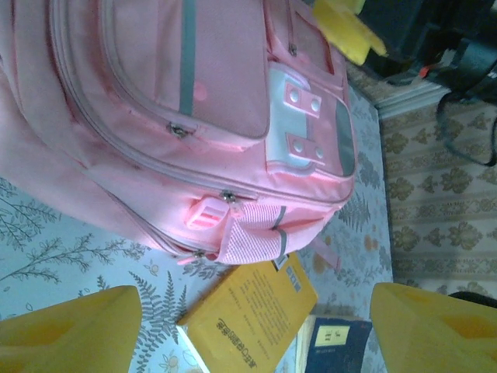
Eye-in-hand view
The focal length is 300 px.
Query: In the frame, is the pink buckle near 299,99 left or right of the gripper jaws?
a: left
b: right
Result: b
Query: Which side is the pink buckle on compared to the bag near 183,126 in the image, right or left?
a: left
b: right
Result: b
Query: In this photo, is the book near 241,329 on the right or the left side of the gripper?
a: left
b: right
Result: a
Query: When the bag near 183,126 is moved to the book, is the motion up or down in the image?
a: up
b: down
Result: b
